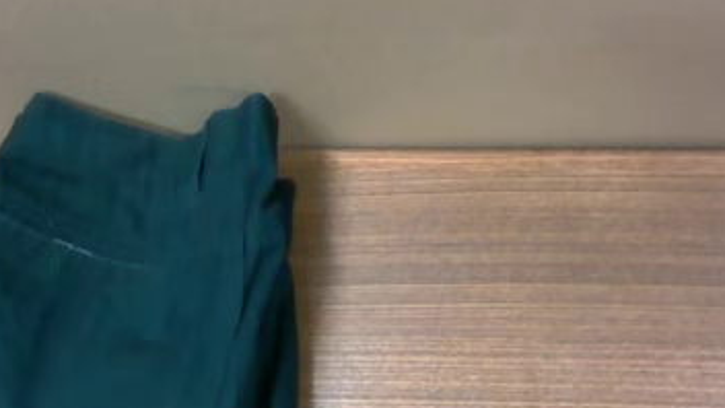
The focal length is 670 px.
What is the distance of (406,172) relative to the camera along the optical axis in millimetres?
466

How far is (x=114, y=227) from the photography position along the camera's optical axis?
0.430m

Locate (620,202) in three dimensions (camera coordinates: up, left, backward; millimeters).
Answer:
(0, -162, -435)

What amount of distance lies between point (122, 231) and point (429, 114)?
0.702 feet

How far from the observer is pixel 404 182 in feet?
1.516

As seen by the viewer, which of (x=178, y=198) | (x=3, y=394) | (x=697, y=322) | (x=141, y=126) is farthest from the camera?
(x=141, y=126)

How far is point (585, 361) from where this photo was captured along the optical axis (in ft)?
1.255

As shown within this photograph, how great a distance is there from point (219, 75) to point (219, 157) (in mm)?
53

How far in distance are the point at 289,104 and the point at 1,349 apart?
0.234 meters

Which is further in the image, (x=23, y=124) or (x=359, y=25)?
(x=23, y=124)

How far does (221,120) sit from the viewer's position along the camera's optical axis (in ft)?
1.393

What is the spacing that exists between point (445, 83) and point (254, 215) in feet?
0.458

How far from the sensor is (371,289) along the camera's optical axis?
421 millimetres

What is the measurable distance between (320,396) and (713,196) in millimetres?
271

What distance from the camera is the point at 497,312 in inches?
15.92

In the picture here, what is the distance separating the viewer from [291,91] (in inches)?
16.97

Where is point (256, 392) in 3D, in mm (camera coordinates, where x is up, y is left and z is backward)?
(-101, 57, -347)

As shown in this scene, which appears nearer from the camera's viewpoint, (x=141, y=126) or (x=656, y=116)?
(x=656, y=116)

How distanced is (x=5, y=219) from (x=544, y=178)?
0.356 metres

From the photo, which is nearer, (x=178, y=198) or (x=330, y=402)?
(x=330, y=402)

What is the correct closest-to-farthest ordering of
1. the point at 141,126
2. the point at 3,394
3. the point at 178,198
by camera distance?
the point at 3,394 < the point at 178,198 < the point at 141,126

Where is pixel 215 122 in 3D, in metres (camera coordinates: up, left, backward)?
(0.052, 0.095, -0.426)

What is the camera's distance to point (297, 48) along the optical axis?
1.298 feet
